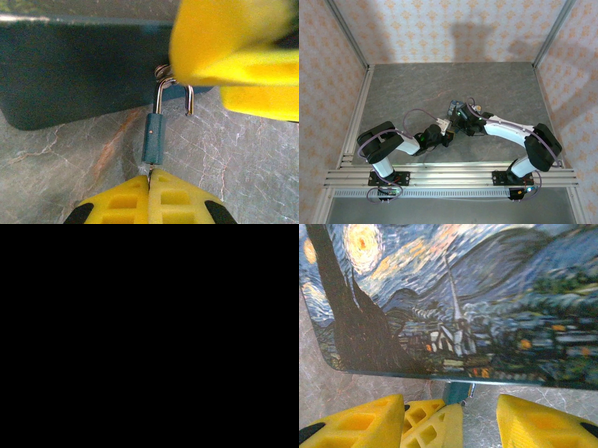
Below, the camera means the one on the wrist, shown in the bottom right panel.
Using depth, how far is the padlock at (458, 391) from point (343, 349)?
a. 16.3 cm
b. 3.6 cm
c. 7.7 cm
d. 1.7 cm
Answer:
c.
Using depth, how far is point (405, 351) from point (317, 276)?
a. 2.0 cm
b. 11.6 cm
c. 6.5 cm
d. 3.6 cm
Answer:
c.
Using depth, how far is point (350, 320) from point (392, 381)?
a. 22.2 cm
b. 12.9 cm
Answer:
b.
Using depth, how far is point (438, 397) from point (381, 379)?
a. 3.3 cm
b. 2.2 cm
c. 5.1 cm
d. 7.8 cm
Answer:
d.
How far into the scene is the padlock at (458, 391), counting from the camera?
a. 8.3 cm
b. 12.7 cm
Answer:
b.
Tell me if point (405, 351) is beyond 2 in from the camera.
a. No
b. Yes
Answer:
b.
